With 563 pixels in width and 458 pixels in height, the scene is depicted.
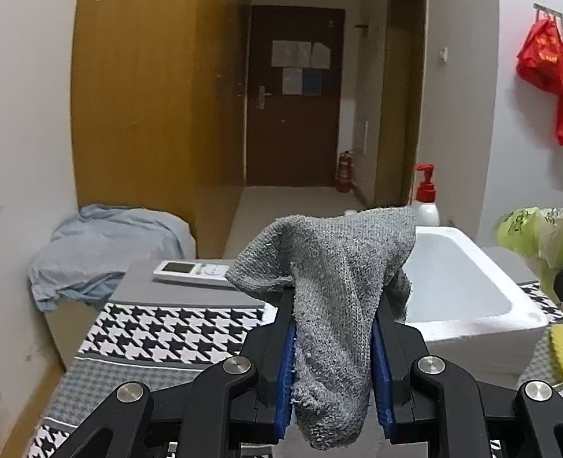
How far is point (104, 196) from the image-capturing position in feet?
4.858

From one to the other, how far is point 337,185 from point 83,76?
3029mm

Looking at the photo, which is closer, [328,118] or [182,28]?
[182,28]

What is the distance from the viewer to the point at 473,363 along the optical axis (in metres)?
0.179

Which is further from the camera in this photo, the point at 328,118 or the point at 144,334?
the point at 328,118

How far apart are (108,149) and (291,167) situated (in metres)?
2.781

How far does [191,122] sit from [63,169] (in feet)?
2.022

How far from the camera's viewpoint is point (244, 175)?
4.064m

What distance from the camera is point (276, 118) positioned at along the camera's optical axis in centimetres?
382.3

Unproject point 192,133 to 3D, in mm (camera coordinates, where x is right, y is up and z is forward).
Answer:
(-382, 393, 1434)

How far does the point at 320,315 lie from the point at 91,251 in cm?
129.8

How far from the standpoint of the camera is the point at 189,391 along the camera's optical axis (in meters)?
0.075

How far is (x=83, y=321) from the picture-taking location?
42.40 inches

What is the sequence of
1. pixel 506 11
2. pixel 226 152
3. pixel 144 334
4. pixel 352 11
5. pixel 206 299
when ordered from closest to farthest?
pixel 144 334 < pixel 206 299 < pixel 506 11 < pixel 226 152 < pixel 352 11

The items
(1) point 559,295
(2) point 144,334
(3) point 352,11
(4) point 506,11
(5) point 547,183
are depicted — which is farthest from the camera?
(3) point 352,11

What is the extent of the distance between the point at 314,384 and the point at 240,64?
132.96 inches

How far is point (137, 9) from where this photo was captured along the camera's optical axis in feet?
3.909

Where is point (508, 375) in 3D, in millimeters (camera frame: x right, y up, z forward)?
(145, -101, 186)

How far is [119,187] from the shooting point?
1.470 meters

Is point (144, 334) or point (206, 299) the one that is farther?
point (206, 299)

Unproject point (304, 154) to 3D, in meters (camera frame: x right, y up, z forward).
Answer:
(0.258, 0.842, 3.970)

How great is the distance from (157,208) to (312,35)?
116.48 inches

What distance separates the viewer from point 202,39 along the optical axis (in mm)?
1400
